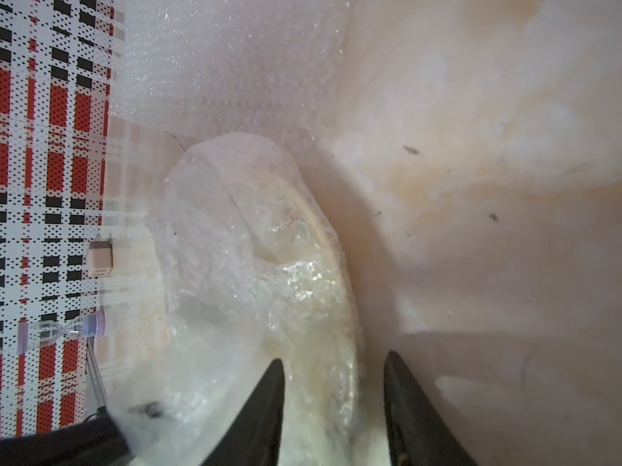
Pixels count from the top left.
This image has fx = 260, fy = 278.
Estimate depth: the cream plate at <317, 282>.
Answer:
0.109 m
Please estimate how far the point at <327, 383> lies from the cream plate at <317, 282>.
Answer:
0.039 m
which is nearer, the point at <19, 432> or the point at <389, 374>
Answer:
the point at <389, 374>
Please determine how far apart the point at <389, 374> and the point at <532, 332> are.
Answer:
0.044 m
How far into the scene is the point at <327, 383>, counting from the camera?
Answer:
0.108 m
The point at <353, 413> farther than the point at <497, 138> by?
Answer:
0.030 m
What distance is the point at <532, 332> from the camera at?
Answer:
0.067 m
